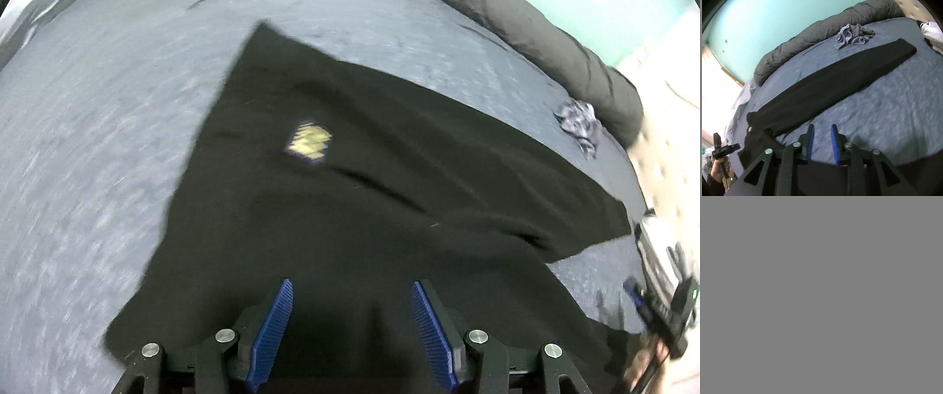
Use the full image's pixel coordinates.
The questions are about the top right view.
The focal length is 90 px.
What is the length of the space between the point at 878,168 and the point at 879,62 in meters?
0.253

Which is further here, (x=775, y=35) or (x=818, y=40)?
(x=775, y=35)

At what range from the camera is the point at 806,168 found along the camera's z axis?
0.524 feet

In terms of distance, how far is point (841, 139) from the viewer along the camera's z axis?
88 mm

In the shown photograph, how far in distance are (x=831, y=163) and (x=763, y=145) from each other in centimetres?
26.5

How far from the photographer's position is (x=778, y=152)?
6.9 centimetres

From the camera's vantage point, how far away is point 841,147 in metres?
0.076

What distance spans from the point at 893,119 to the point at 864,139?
6.7 cm

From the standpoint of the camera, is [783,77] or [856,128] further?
[783,77]

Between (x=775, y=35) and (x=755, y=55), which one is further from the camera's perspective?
(x=755, y=55)

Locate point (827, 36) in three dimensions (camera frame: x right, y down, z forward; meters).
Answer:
(0.047, -0.547, 0.625)

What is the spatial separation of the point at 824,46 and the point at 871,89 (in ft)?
1.706

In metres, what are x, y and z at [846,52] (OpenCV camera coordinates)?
(0.109, -0.216, 0.353)

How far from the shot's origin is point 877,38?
0.301 meters

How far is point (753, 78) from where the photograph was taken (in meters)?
1.159

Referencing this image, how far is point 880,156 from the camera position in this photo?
57 mm

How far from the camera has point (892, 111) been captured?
140 mm
